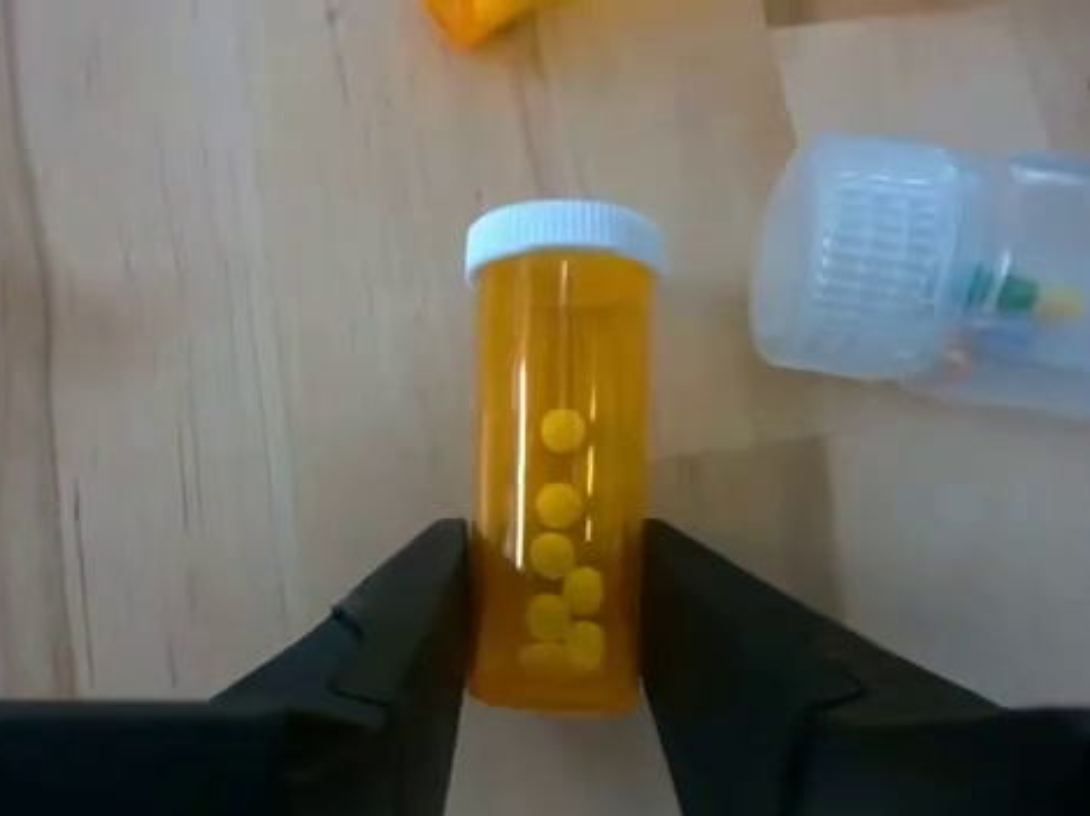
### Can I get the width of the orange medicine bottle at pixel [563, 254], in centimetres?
Looks like 2.1 centimetres.

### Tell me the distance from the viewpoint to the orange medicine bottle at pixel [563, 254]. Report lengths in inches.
About 3.7 inches.

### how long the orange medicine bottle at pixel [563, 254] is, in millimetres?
Roughly 63 millimetres.

